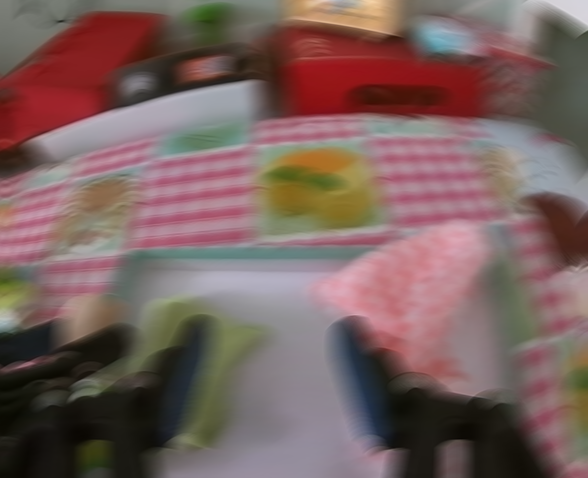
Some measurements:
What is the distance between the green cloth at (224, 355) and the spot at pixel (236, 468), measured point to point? 79 mm
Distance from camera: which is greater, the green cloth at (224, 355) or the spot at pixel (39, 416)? The green cloth at (224, 355)
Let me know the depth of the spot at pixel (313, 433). 165 mm
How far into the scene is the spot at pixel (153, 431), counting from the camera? 58 mm
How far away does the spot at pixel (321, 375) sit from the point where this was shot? 187 mm
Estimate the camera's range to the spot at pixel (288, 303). 218 mm
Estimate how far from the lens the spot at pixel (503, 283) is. 183 mm
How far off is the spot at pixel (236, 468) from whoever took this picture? 151 mm
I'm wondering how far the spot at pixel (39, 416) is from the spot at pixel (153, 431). 33 mm
